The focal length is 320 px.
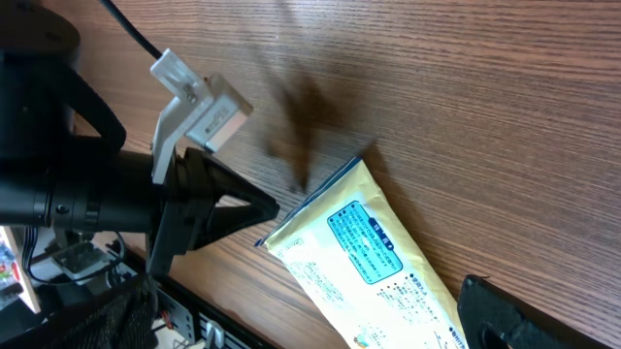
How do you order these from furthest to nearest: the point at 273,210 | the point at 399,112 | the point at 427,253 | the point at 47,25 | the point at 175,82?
the point at 273,210 > the point at 427,253 > the point at 399,112 > the point at 175,82 > the point at 47,25

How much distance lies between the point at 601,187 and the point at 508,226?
51 mm

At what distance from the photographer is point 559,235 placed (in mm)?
188

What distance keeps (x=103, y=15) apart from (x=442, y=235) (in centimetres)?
44.4

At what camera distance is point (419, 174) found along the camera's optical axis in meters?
0.224

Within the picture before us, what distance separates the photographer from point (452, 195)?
0.708ft

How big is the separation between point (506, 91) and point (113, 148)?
24.0 cm

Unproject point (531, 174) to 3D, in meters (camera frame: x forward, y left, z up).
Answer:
(0.187, -0.134, -0.001)

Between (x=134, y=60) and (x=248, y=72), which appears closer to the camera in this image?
(x=248, y=72)

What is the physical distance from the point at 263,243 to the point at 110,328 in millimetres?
273

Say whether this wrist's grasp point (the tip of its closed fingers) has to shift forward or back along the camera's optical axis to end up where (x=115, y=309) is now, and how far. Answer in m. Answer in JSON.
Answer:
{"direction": "back", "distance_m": 0.020}

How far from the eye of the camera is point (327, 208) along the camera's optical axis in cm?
25.3

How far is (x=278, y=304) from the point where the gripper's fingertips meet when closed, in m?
0.292

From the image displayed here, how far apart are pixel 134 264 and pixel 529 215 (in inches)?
21.75

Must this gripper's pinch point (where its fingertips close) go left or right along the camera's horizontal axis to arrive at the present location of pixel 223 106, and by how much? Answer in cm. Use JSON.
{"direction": "left", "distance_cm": 5.1}

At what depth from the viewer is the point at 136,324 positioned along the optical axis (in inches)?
3.31

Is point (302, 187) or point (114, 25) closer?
point (302, 187)

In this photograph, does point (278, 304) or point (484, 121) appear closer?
point (484, 121)

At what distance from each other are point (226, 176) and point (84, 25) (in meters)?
0.342

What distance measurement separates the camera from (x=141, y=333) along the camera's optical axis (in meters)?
0.086

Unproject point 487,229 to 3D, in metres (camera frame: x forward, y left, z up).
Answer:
(0.210, -0.121, -0.037)

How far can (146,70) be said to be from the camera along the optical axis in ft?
1.189

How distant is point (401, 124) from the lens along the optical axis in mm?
220

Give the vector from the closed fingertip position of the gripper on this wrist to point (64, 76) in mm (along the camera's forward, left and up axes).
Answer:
(53, 115, 81)

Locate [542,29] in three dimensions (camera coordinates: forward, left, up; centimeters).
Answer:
(16.4, -12.4, 7.6)

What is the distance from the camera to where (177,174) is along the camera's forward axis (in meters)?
0.206

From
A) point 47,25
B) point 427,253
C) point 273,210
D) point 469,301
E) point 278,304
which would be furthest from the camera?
point 278,304
